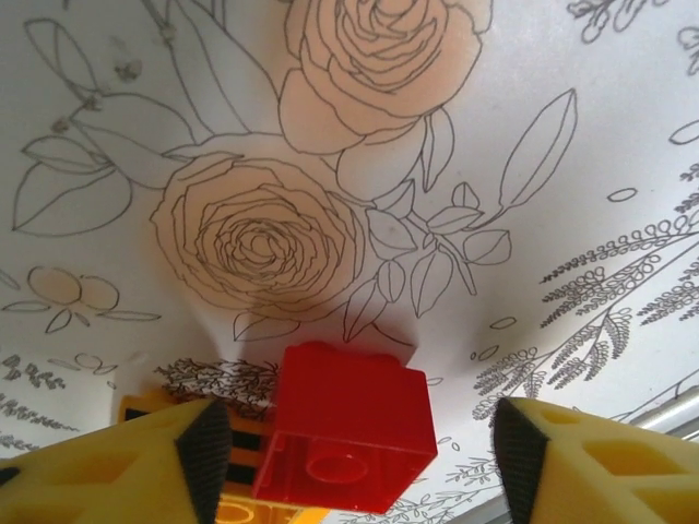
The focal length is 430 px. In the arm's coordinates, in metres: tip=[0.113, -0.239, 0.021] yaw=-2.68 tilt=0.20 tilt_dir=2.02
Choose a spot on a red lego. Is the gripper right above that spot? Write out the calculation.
Red lego: pixel (350, 426)
Going straight down, the gripper lands at: (361, 418)
Error right in the picture ≈ -0.002 m
Error up in the picture ≈ 0.011 m
Picture right, in the arm's axes = (cos(yaw), sin(yaw)) = (cos(-2.68), sin(-2.68)) = (-0.895, -0.445)
Picture up, in the arm's axes = (-sin(yaw), cos(yaw)) = (0.445, -0.895)
Move = error right · picture right + error up · picture up = -0.002 · (-0.895, -0.445) + 0.011 · (0.445, -0.895) = (0.007, -0.009) m
Goal = tip + move = (0.113, -0.239) + (0.007, -0.009) = (0.120, -0.248) m
Length of the move = √(0.007² + (-0.009)²) = 0.011 m
Lined up (within 0.02 m)? 0.011 < 0.02, so yes
